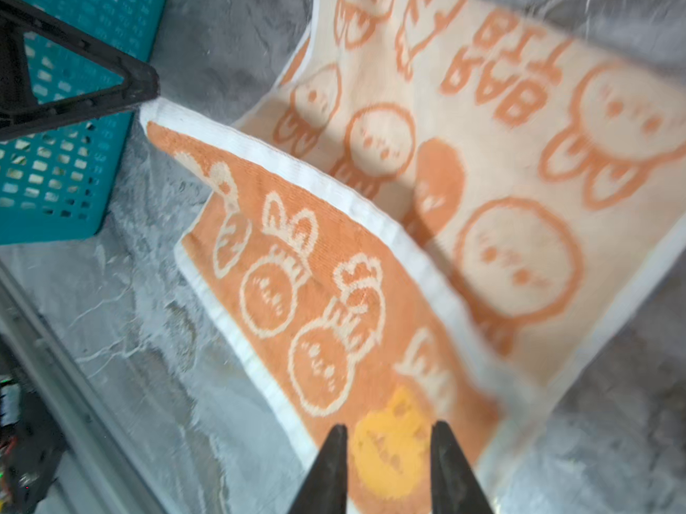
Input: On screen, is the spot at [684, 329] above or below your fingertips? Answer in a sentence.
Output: The spot at [684, 329] appears above the fingertips in the shot.
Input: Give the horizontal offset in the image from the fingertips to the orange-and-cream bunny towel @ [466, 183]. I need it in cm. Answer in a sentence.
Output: Relative to the jaws, the side-to-side position of the orange-and-cream bunny towel @ [466, 183] is 4.3 cm right.
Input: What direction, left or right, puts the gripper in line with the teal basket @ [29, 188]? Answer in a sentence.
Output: The lateral correction needed for the teal basket @ [29, 188] is to the left.
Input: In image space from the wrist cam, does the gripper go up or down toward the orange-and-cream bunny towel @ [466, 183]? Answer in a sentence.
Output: To point right at the orange-and-cream bunny towel @ [466, 183], the image-frame shift for the gripper is up.
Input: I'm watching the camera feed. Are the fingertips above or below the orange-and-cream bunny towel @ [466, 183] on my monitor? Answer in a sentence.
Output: In the frame, the fingertips are below the orange-and-cream bunny towel @ [466, 183].
